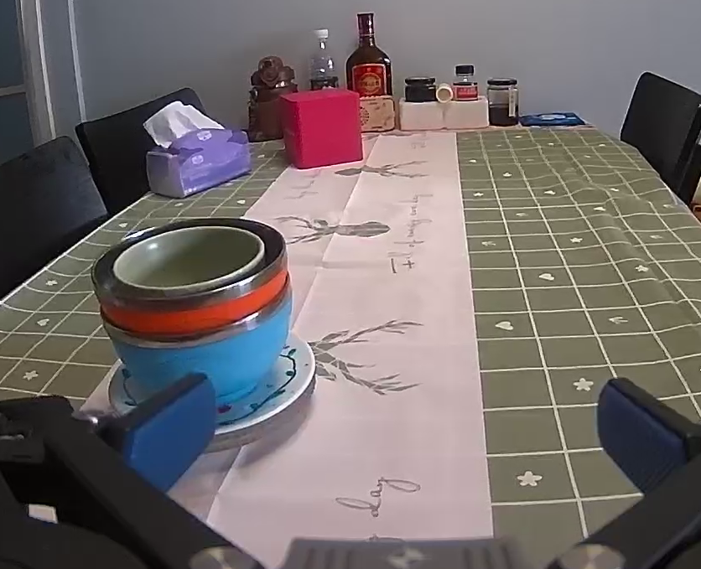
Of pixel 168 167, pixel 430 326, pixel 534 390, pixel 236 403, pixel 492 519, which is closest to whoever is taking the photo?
pixel 492 519

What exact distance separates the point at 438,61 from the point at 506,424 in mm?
1120

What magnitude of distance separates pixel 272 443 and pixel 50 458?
33.3 cm

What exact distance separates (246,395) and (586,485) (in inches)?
8.52

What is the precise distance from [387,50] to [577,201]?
727 mm

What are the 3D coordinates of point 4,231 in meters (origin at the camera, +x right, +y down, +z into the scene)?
(-0.460, -0.061, 0.742)

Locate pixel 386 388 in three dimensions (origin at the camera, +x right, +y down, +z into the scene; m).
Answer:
(0.025, 0.076, 0.456)

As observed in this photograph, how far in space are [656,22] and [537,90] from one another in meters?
0.333

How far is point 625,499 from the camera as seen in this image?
31.6 centimetres

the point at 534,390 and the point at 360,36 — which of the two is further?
the point at 360,36

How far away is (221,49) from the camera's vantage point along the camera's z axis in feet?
4.621

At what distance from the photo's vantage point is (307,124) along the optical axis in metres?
1.049

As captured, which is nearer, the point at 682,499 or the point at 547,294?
the point at 682,499

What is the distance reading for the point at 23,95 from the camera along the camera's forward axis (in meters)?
1.679

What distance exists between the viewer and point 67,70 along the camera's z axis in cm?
149.6

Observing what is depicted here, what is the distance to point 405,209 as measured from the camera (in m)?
0.822

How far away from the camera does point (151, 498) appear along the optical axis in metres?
0.073

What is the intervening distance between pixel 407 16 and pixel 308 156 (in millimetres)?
490

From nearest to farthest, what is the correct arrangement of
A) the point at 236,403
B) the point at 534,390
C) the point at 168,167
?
the point at 236,403
the point at 534,390
the point at 168,167

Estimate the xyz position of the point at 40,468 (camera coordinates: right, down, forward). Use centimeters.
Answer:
(-4.6, 2.8, 8.3)

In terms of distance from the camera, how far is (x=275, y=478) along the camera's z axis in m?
0.374

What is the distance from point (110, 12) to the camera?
1.416 m

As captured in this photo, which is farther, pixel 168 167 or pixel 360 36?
pixel 360 36
